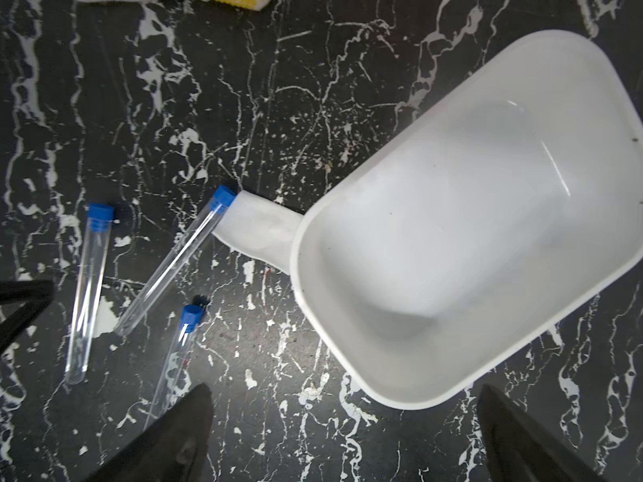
How far should I advance the hand so its fingertips are level with the white cloth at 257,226, in cm?
About 15.2 cm.
Relative to where the hand is now, is the white cloth left or right?
Left.
is the blue-capped test tube at 171,384 left of the jaws
(yes/no)
Yes.
What's the distance to the blue-capped test tube at 171,384 from the camera position, in cm?
About 26.0 cm.
From the tips of the fingers, how far is it to the blue cap at 193,312, in cm?
About 19.9 cm.
